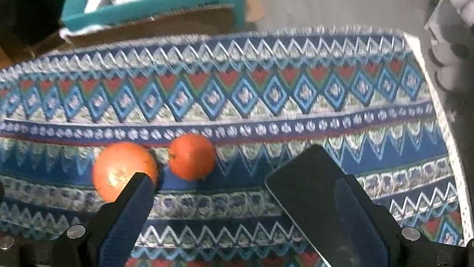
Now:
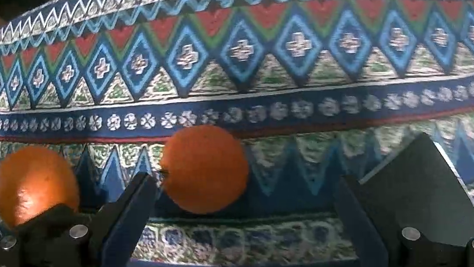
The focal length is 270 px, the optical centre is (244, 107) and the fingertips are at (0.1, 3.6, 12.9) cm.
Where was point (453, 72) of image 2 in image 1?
[341, 110]
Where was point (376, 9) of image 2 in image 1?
[292, 75]
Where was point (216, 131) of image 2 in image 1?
[198, 141]
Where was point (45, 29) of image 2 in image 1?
[81, 69]
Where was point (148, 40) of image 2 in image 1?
[157, 87]
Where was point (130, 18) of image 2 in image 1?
[147, 72]
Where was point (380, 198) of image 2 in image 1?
[283, 184]
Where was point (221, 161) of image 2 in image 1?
[200, 157]
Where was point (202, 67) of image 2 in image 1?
[190, 105]
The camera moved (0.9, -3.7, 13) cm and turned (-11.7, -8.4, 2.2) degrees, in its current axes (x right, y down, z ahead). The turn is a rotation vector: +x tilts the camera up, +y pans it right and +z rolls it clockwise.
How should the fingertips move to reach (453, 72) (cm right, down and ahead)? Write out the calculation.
Match in image 1: (341, 110)
Lens distortion: too large to triangulate
Depth ≈ 14.5 cm
Right of the camera ≈ 14.6 cm
Down from the camera ≈ -2.5 cm
Offset = (right, down, depth) - fingertips = (14.6, -2.5, 14.5) - (0.1, 3.6, 12.9) = (14.5, -6.1, 1.6) cm
Is that point where the fingertips would close? no
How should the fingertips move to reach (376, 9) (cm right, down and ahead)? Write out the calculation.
Match in image 1: (292, 75)
Lens distortion: too large to triangulate
Depth ≈ 15.9 cm
Right of the camera ≈ 9.1 cm
Down from the camera ≈ -6.7 cm
Offset = (right, down, depth) - fingertips = (9.1, -6.7, 15.9) - (0.1, 3.6, 12.9) = (9.0, -10.3, 3.0) cm
Is that point where the fingertips would close? no
